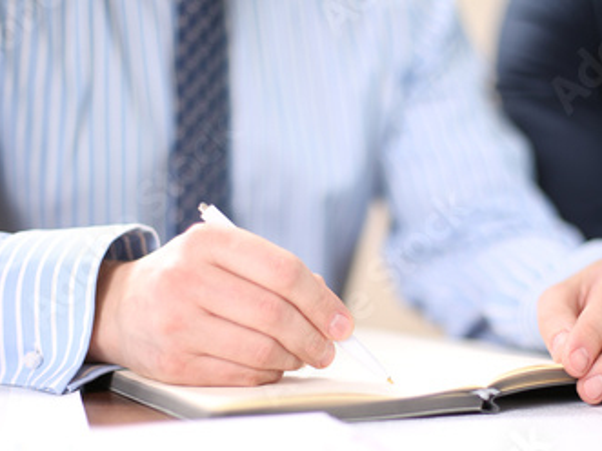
distance from the open notebook at (366, 391) to the white pen at (344, 344) (centimeters): 4
the open notebook camera range (centimeters): 71
viewer distance to the white pen at (344, 344) (centimeters): 74
real distance pixel (2, 277) to pixel (397, 406) (centimeters): 27
